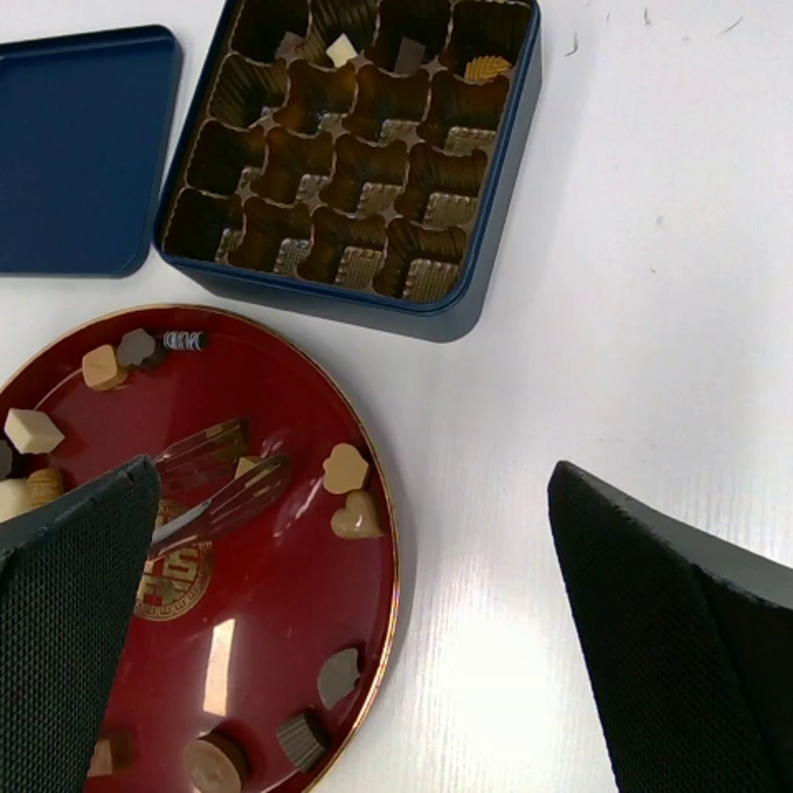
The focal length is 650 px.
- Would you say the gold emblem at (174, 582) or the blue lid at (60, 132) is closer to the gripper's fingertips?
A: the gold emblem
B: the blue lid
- A
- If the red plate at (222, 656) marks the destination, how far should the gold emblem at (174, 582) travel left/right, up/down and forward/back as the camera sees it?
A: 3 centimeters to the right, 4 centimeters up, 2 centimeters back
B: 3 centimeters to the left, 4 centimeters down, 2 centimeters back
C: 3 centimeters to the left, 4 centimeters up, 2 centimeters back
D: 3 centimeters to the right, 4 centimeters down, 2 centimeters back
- D
